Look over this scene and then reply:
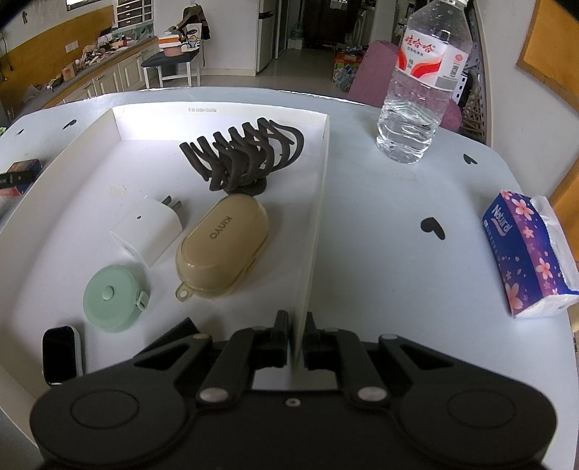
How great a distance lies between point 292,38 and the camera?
292.9 cm

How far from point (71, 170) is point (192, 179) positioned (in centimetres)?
15.0

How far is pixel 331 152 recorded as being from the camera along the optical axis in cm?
28.6

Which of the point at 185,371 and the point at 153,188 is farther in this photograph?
the point at 153,188

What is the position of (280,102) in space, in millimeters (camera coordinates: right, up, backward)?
(-23, 215, -348)

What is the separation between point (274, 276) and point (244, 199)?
0.057 m

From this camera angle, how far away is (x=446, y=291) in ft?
0.641

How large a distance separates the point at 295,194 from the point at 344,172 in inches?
2.59

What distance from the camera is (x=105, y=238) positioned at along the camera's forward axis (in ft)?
0.628

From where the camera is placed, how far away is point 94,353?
138 millimetres

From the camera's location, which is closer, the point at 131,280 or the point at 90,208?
the point at 131,280

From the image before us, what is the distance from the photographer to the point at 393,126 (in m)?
0.262

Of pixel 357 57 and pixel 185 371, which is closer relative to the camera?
pixel 185 371

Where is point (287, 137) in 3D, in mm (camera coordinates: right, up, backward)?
(-7, 94, -210)

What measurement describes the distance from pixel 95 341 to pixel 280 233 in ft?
0.541

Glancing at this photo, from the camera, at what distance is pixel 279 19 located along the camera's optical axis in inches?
89.04

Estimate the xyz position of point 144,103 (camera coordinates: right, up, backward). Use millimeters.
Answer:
(-175, 170, -240)

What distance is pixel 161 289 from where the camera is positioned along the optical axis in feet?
0.566

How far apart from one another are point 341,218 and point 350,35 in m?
4.042

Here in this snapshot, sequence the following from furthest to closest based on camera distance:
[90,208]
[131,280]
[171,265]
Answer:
[90,208] > [171,265] > [131,280]

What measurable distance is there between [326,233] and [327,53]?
4.015 m

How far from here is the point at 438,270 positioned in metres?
0.206

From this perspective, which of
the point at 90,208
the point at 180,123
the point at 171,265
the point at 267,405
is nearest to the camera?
the point at 267,405
